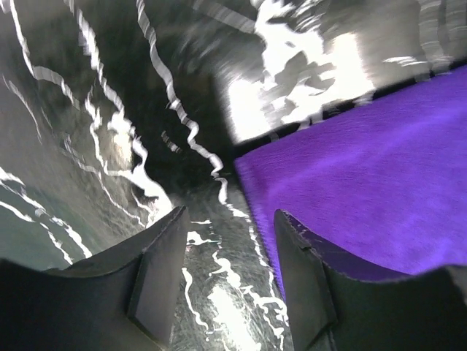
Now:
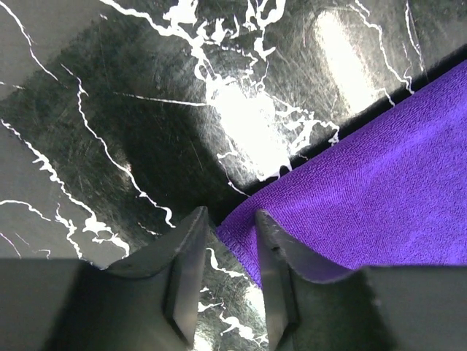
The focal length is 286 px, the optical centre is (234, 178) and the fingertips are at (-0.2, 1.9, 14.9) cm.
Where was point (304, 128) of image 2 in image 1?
[334, 83]
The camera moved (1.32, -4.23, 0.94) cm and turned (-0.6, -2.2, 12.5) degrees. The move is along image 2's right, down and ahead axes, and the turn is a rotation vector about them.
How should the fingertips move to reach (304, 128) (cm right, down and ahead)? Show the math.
In image 1: (334, 83)
Lens distortion: small
Corrected for the turn = (334, 83) rotated by (0.6, 2.2, -12.5) degrees = (323, 57)
Parallax in y = 57 − 128 = -71 px
Pixels from centre = 57 − 178 = -121 px
Depth = (focal length × move down − pixels from centre × move ahead) / parallax = (286 × (-4.23) − (-121) × 0.94) / (-71) = (-1209.78 − (-113.74)) / (-71) = -1096.04 / (-71) = 15.4 cm
Right of the camera = (x − centre x) × depth / focal length = (304 − 234) × 15.4 / 286 = 3.8 cm
Down from the camera = (y − centre y) × depth / focal length = (128 − 178) × 15.4 / 286 = -2.7 cm
Offset = (right, down, depth) − fingertips = (3.8, -2.7, 15.4) − (-0.2, 1.9, 14.9) = (4.0, -4.6, 0.5) cm
Would closing now pinch that exact spot? no
